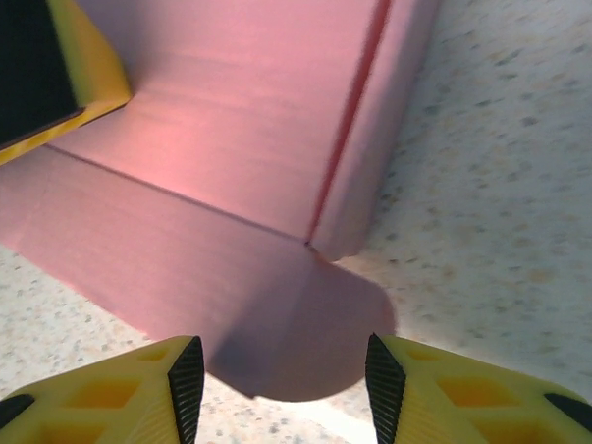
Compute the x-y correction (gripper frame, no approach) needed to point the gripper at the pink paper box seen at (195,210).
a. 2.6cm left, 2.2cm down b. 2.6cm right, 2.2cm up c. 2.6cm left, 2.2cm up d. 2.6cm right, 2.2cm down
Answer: c.
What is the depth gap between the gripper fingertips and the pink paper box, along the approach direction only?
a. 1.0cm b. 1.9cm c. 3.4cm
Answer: c.
